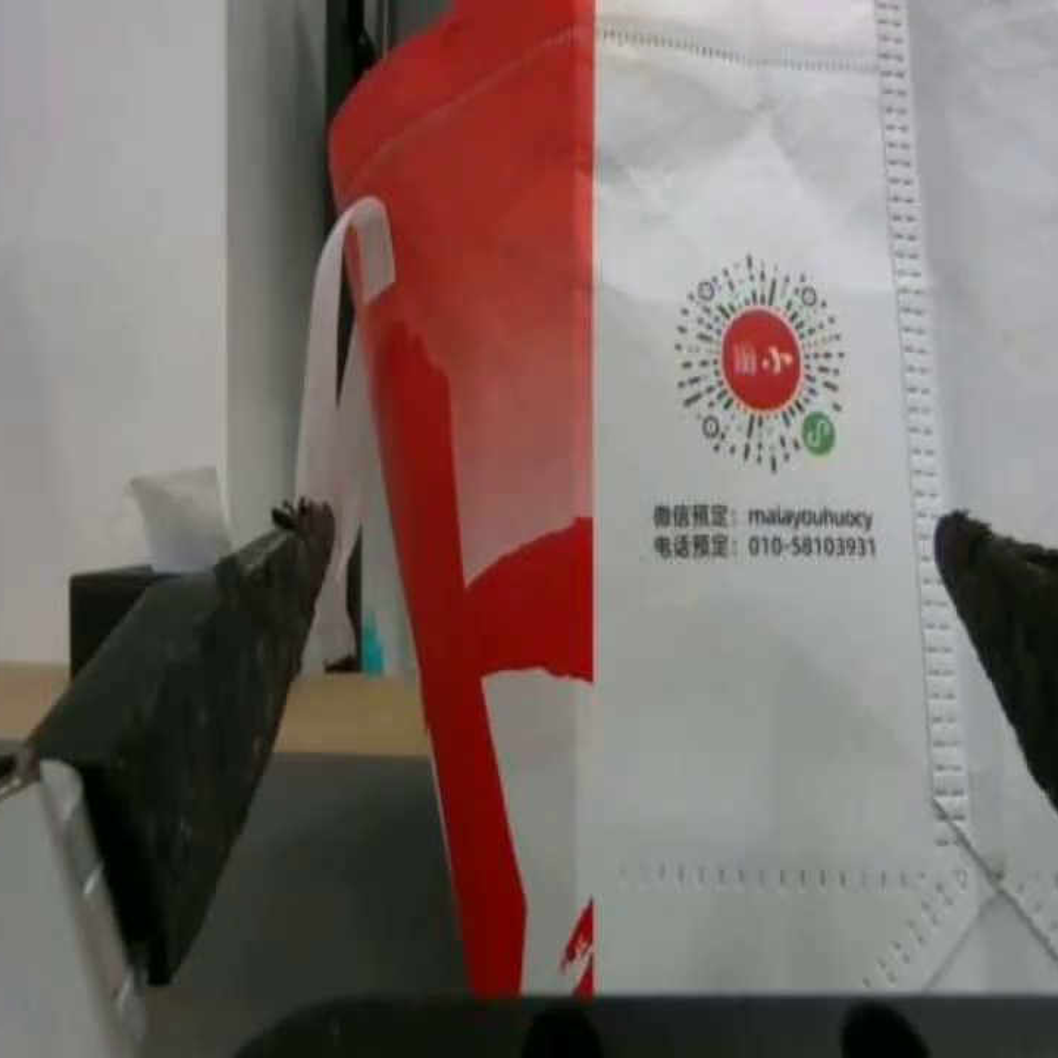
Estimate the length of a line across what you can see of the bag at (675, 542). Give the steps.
Real span: about 18.7 cm
Edges: (406, 589), (1020, 482)
Apparent span = sqrt((1020 - 406)^2 + (589 - 482)^2) = 623 px
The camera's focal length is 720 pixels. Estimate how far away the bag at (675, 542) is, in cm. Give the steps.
Depth = focal length * real span / apparent span = 720 * 18.7 / 623 = 21.6 cm
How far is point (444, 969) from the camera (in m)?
0.34
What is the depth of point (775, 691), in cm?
18.9
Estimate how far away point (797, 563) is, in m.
0.19
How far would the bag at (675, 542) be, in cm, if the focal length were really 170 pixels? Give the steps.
Depth = focal length * real span / apparent span = 170 * 18.7 / 623 = 5.1 cm
